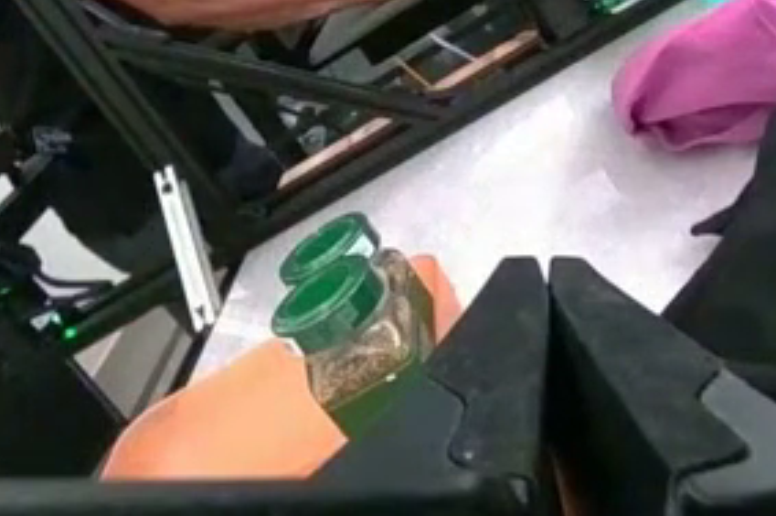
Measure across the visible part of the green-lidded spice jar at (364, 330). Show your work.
Real size ≈ 4.7 cm
Edge pixels: (307, 376), (406, 297)
Size in the image = √((406 − 307)² + (376 − 297)²) = 127 px
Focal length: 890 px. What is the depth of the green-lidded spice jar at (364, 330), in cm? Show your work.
Distance = focal length × real size / size in the image = 890 × 4.7 / 127 = 32.9 cm
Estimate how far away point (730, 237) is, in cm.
33.0
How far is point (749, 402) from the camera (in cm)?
7.0
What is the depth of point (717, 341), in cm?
30.0
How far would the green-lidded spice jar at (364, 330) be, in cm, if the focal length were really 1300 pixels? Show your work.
Distance = focal length × real size / size in the image = 1300 × 4.7 / 127 = 48.1 cm
